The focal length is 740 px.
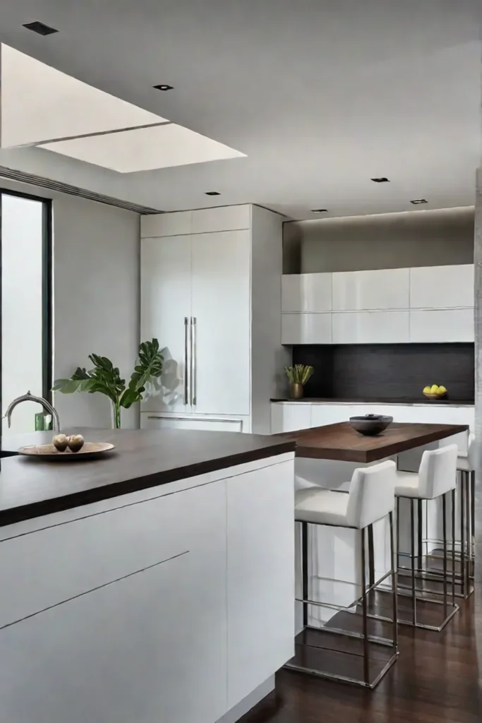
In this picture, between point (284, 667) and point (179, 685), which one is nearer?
point (179, 685)

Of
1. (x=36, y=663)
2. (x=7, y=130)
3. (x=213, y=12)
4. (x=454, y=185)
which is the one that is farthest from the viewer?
(x=454, y=185)

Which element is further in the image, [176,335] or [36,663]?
[176,335]

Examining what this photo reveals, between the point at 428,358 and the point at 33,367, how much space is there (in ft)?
11.3

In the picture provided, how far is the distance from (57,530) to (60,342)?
4242mm

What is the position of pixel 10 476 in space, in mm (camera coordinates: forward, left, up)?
(2139, 663, -329)

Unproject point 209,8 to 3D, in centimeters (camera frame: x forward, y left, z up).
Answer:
(279, 12, 132)

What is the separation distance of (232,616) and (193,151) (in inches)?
136

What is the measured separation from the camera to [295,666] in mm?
3188

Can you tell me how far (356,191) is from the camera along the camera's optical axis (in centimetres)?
586

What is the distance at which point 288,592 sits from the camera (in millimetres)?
2996

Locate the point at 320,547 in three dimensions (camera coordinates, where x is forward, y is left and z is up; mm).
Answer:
(3592, -385, -897)

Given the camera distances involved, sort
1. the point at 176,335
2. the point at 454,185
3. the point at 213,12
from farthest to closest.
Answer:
1. the point at 176,335
2. the point at 454,185
3. the point at 213,12

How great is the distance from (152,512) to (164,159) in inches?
140

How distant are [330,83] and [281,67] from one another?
32 centimetres

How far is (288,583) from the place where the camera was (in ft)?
9.79

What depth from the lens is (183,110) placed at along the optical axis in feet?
13.1

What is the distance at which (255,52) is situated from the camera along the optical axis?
3.20 metres

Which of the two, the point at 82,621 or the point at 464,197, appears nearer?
the point at 82,621

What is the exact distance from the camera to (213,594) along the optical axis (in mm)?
2463

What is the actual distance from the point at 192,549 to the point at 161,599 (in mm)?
210

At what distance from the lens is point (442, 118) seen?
4.08 meters

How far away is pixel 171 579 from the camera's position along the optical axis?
2248mm
